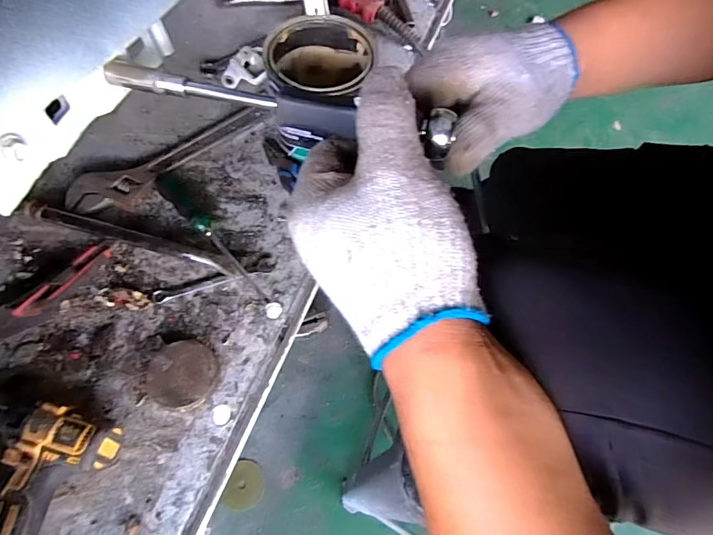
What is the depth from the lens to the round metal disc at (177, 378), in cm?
54.0
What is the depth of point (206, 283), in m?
0.598
